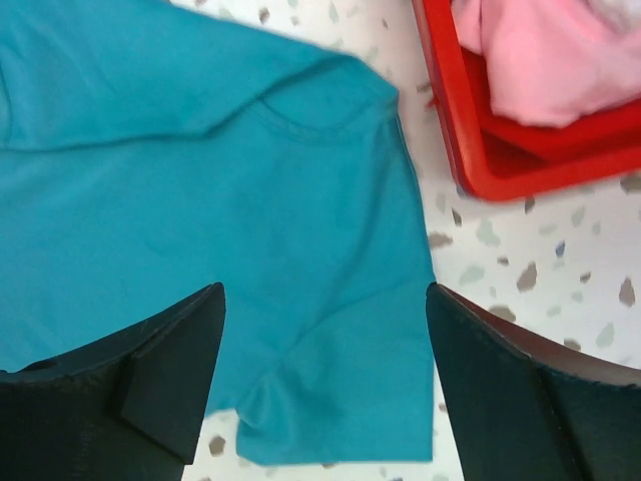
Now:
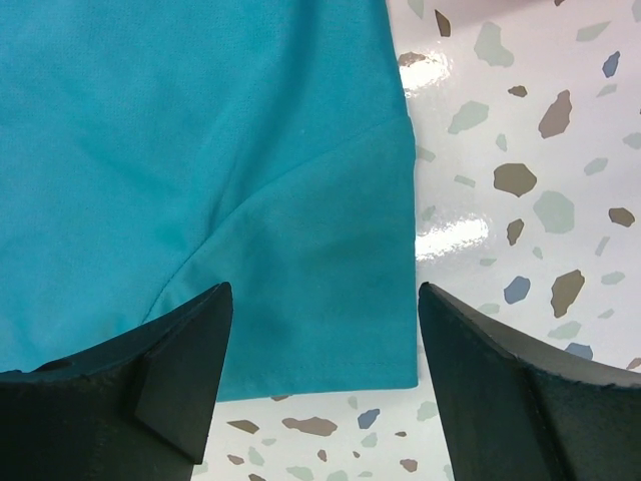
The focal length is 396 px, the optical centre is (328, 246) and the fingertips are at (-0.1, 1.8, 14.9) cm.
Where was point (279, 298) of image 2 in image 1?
[337, 389]
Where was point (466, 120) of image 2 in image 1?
[470, 277]
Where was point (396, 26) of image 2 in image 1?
[427, 216]
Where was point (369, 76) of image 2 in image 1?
[409, 245]
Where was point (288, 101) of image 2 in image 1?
[358, 258]
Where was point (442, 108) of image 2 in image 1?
[455, 269]
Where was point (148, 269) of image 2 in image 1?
[250, 363]
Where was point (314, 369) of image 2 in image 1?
[357, 443]
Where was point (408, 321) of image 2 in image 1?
[427, 411]
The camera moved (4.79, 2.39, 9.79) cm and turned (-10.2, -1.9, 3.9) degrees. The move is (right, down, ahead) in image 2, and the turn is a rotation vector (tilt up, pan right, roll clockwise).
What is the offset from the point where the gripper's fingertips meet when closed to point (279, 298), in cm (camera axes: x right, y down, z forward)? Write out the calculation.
Same point in image 1: (337, 389)
Lens distortion: small
Corrected for the turn = (337, 389) rotated by (10.2, 1.9, -3.9) degrees = (356, 312)
Parallax in x = 356 - 279 = 77 px
Pixels from centre = 356 - 328 = 28 px
Depth = (focal length × move right - pixels from centre × move ahead) / parallax = (396 × 4.79 - 28 × 9.79) / 77 = (1896.84 - 274.12) / 77 = 1622.72 / 77 = 21.1 cm
Right of the camera = (x - centre x) × depth / focal length = (279 - 328) × 21.1 / 396 = -2.6 cm
Down from the camera = (y - centre y) × depth / focal length = (298 - 246) × 21.1 / 396 = 2.8 cm
From the fingertips = (right, down, depth) - fingertips = (-2.6, 2.8, 21.1) - (-0.1, 1.8, 14.9) = (-2.5, 1.0, 6.2) cm
Is that point where the fingertips would close? no
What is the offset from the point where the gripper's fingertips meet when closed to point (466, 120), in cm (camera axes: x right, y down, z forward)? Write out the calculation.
Same point in image 1: (470, 277)
Lens distortion: small
Corrected for the turn = (470, 277) rotated by (10.2, 1.9, -3.9) degrees = (485, 196)
Parallax in y = 196 - 120 = 76 px
Pixels from centre = 196 - 246 = -50 px
Depth = (focal length × move down - pixels from centre × move ahead) / parallax = (396 × 2.39 - (-50) × 9.79) / 76 = (946.44 - (-489.5)) / 76 = 1435.94 / 76 = 18.9 cm
Right of the camera = (x - centre x) × depth / focal length = (466 - 328) × 18.9 / 396 = 6.6 cm
Down from the camera = (y - centre y) × depth / focal length = (120 - 246) × 18.9 / 396 = -6.0 cm
From the fingertips = (right, down, depth) - fingertips = (6.6, -6.0, 18.9) - (-0.1, 1.8, 14.9) = (6.7, -7.8, 4.0) cm
Is that point where the fingertips would close? no
